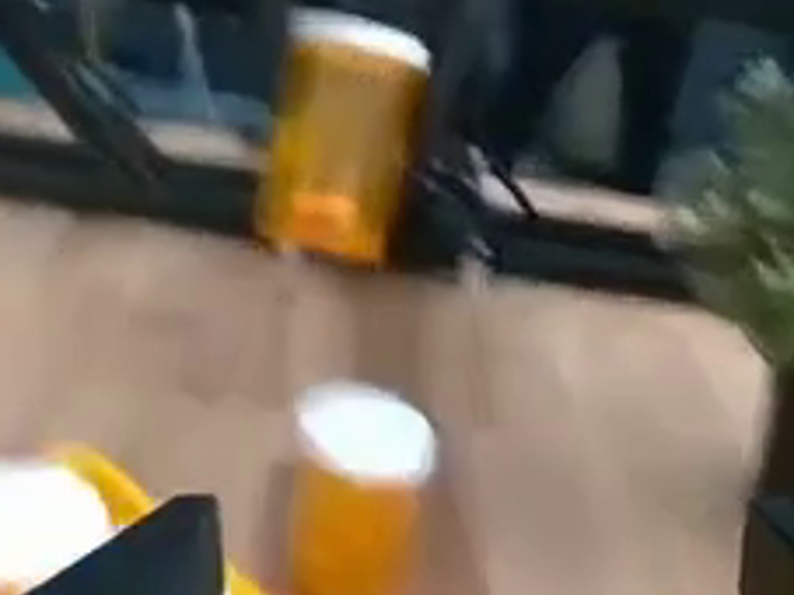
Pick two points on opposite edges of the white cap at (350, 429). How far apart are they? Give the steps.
Physical size: about 4.8 cm
Edges: (295, 411), (434, 457)
Size in the image = sqrt((434 - 295)^2 + (457 - 411)^2) = 146 px
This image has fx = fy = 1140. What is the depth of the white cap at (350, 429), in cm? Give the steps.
Depth = focal length * physical size / size in the image = 1140 * 4.8 / 146 = 37.5 cm
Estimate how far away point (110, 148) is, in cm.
65.0
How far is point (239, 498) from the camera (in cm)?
43.8
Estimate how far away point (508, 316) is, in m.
0.63
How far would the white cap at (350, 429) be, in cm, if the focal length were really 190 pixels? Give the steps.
Depth = focal length * physical size / size in the image = 190 * 4.8 / 146 = 6.2 cm
